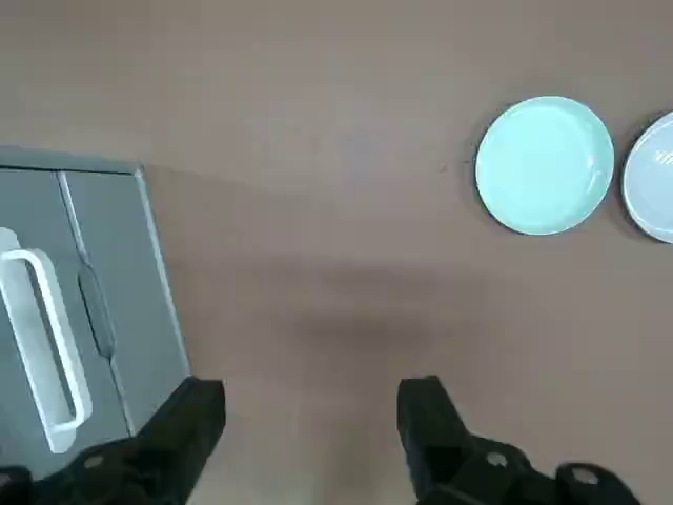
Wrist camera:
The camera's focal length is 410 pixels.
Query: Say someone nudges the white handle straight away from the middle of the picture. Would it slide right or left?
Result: Left.
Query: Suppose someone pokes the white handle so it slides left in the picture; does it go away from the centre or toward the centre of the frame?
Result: Away from the centre.
